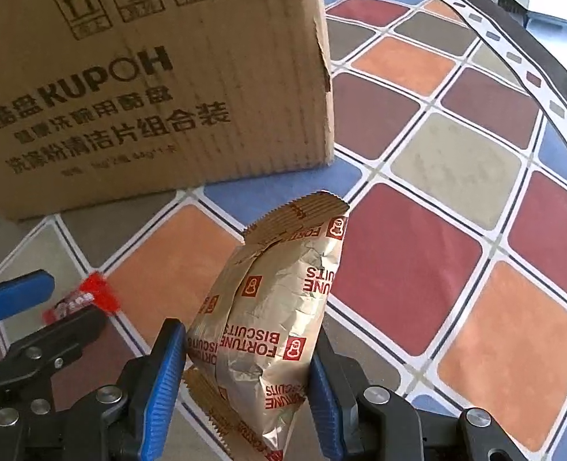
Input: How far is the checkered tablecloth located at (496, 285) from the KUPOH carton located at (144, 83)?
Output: Approx. 180 millimetres.
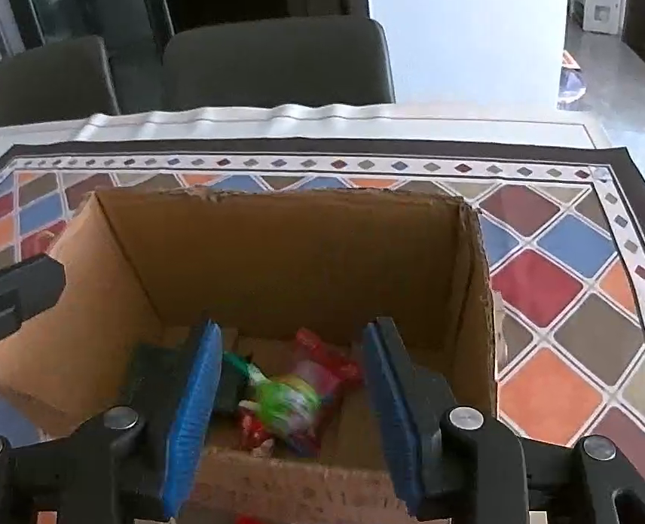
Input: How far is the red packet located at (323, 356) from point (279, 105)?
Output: Approx. 478 millimetres.
